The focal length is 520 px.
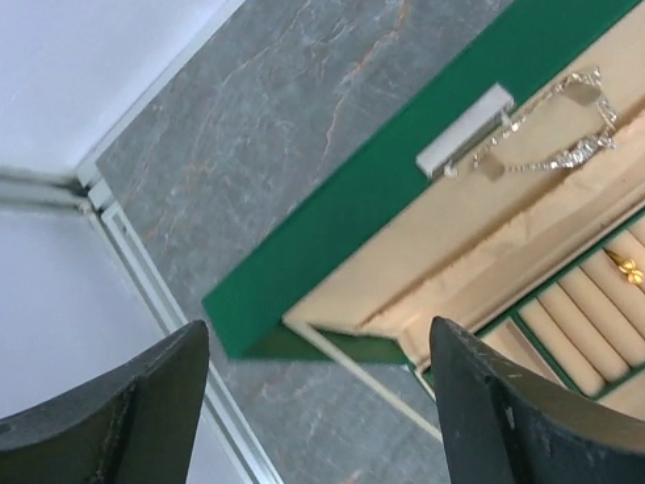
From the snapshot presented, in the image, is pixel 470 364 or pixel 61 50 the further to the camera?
pixel 61 50

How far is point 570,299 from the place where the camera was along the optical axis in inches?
11.61

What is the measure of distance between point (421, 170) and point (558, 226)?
16.8cm

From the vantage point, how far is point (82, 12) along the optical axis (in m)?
0.397

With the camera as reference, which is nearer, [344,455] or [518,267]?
[518,267]

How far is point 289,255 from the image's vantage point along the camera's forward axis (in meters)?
0.184

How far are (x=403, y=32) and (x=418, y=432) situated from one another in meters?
0.301

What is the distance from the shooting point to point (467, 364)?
0.110 meters

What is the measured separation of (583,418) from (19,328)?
0.433 metres

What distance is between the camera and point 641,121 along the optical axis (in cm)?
24.0

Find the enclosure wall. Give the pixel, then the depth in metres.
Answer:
[15, 108], 0.433 metres

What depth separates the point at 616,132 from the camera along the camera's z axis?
0.244 metres

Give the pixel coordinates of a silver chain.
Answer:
(553, 133)

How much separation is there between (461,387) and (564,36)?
106 mm

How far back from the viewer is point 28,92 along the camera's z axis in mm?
428

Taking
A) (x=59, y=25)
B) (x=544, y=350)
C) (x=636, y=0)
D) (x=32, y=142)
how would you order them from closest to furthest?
(x=636, y=0) → (x=544, y=350) → (x=59, y=25) → (x=32, y=142)

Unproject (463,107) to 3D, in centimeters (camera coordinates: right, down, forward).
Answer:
(4.3, -4.1, 15.8)

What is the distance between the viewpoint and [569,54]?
149 mm

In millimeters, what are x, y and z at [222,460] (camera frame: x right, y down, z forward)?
(-91, 199, 459)
